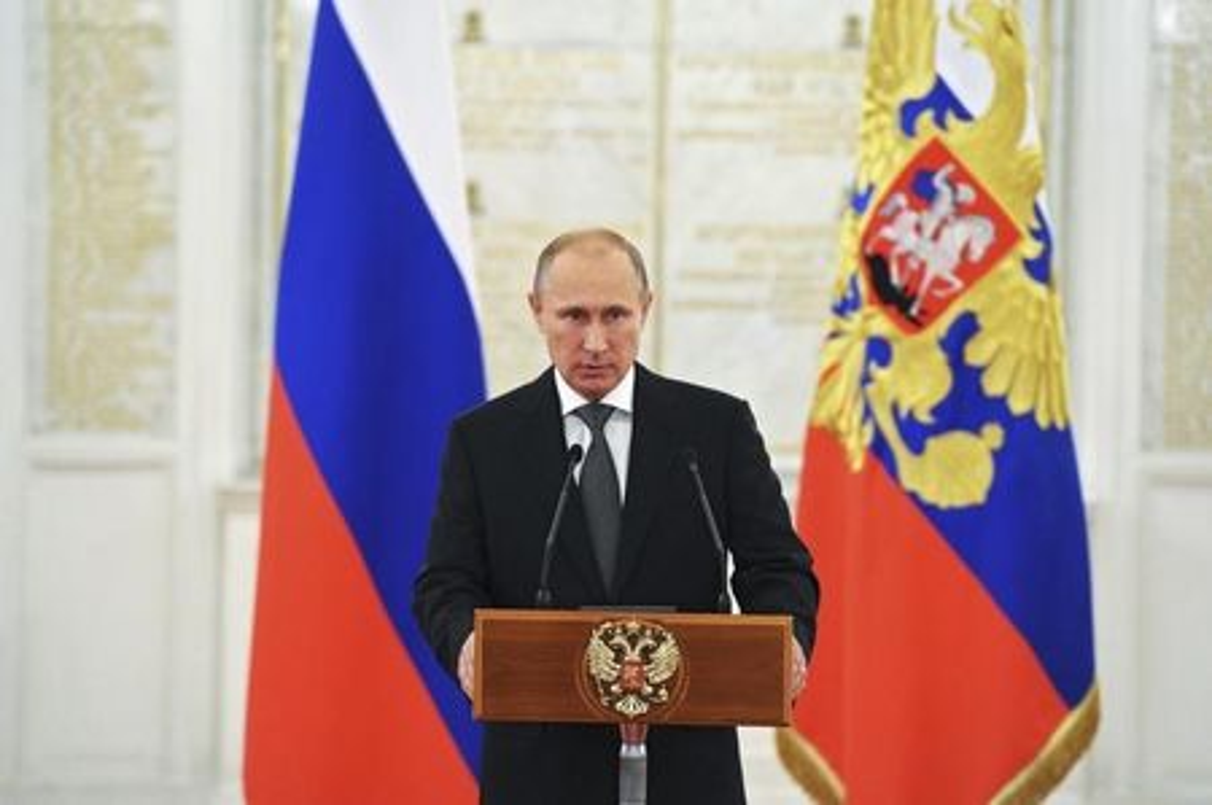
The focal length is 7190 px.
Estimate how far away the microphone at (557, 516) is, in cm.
906.5
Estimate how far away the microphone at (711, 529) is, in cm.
912.1
